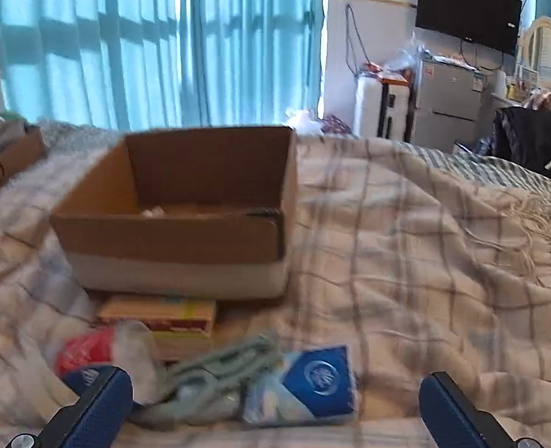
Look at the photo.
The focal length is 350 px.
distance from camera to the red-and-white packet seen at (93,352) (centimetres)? 19.0cm
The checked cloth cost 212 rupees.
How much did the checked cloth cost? The checked cloth cost 212 rupees.
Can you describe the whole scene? An open cardboard box sits on a rumpled beige checked cloth, with a few items in front of it, including a red-and-white one, a greenish-grey one and a blue-and-white one. Behind it are blue-green curtains, a grey fridge and a dark screen high on the wall.
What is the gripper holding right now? Nothing
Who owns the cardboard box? I can't tell from the photo who owns the cardboard box.
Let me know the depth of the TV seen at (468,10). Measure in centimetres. 162.8cm
